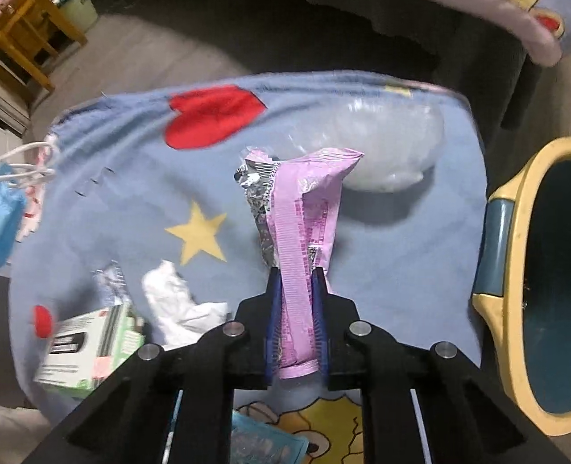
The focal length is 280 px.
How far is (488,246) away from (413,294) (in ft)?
0.201

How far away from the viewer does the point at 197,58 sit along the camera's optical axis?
22.01 inches

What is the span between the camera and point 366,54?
0.480 metres

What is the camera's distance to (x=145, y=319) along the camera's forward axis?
0.191 m

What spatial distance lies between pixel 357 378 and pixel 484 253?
5.46 inches

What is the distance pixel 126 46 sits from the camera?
655mm

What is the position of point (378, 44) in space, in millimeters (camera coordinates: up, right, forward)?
(413, 204, 481)

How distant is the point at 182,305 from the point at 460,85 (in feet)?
1.347

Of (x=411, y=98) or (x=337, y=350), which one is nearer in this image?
(x=337, y=350)

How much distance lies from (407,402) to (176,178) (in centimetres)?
21.4

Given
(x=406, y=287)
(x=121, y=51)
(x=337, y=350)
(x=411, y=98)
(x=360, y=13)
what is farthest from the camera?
(x=121, y=51)

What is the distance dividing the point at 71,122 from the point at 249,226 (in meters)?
0.288

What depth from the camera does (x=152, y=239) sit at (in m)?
0.205

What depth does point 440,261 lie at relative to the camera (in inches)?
6.31

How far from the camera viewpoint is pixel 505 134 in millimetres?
395

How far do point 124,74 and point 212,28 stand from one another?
0.294 m

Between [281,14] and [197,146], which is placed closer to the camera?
[197,146]

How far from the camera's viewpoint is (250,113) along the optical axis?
0.207m

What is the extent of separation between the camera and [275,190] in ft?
0.378

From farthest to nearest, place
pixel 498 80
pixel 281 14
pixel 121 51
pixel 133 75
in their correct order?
pixel 121 51
pixel 133 75
pixel 281 14
pixel 498 80

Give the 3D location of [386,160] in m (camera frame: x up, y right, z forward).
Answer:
(0.043, 0.061, 0.155)

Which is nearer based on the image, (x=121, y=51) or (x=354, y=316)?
(x=354, y=316)

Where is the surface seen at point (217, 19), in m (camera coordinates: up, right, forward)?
(0.595, -0.203, 0.588)
